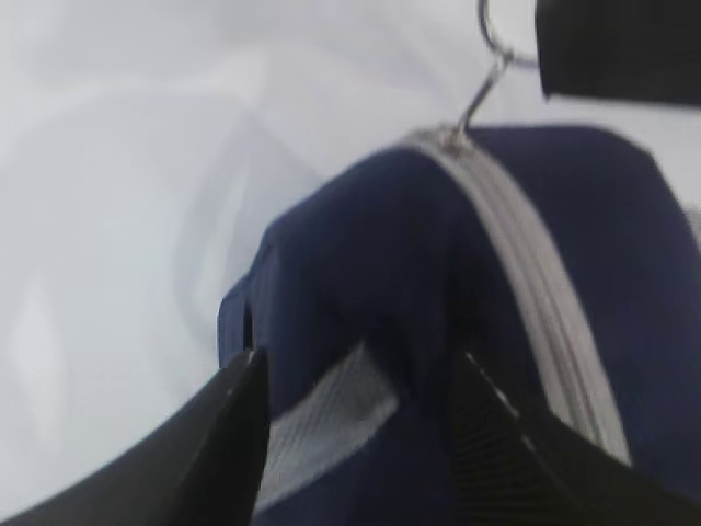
Which of these two is further from the camera: the spot at pixel (324,30), the spot at pixel (232,408)?
spot at pixel (324,30)
the depth at the spot at pixel (180,138)? Give it in centimetres. Leave out the unit.
34.6
From the camera, how far is the spot at pixel (13,297)? Give it in centimetres. Leave out the unit.
30.3
Please compute the straight-line distance between the spot at pixel (506,491) and the spot at pixel (324,30). Give it in centimetres. Leave out the unit.
35.8
Could you check if the spot at pixel (506,491) is closer to the camera than 5 cm? Write 1 for yes and 0 for no.
0
Where along the depth axis is the spot at pixel (144,147), counting from the camera? Give it in centimetres. Leave out the unit.
34.0
From the spot at pixel (291,98), how far is the spot at pixel (144,147)? Give it in centimetres. Leave out the unit.
10.1
